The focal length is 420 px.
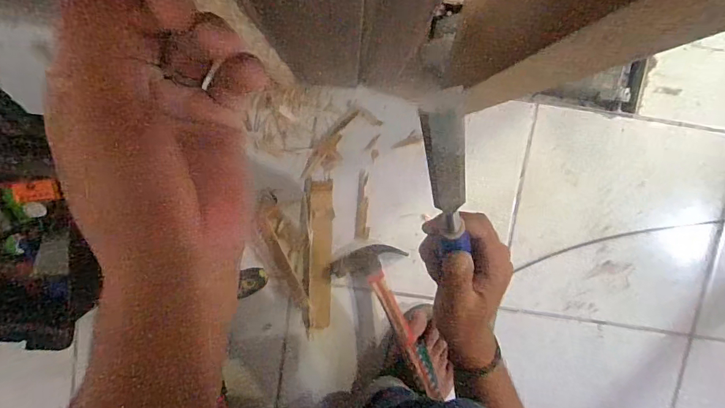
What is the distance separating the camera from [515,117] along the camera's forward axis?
0.584 metres

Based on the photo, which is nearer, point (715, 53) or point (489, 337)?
point (489, 337)

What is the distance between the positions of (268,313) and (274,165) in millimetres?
213

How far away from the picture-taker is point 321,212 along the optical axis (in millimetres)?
594

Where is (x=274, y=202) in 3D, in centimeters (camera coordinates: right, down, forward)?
(-12.3, -0.2, 58.4)

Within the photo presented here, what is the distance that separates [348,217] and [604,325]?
393 millimetres

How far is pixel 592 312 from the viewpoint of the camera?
60.0 centimetres

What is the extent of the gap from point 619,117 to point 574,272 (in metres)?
0.225

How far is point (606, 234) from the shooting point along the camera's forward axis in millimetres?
591

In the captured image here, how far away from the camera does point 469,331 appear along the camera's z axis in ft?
1.126

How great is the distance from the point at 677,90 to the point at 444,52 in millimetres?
318

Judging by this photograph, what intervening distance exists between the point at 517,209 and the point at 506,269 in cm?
29.0

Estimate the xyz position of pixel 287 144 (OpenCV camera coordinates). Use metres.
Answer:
(-0.103, -0.082, 0.581)

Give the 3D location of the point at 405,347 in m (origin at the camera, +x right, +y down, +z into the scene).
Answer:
(0.057, 0.189, 0.557)

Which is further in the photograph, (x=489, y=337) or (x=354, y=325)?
(x=354, y=325)

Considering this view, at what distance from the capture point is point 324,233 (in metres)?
0.595

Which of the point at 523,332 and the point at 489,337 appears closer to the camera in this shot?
the point at 489,337

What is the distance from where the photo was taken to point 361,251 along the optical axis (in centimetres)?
59.4

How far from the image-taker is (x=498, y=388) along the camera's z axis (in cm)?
38.2

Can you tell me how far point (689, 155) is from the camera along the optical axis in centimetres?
58.2

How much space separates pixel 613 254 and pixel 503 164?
0.201m
